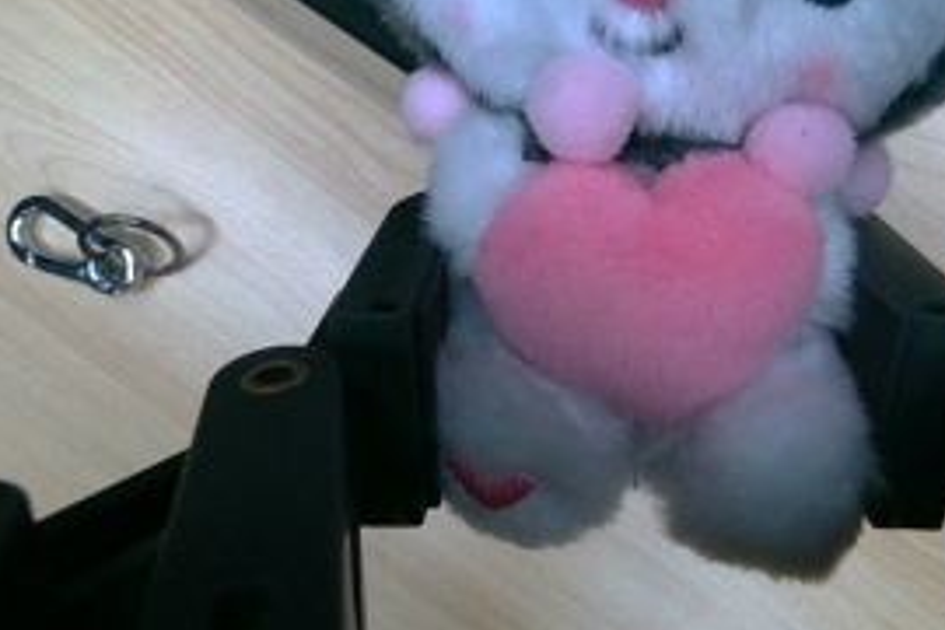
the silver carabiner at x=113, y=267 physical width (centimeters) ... 2.2
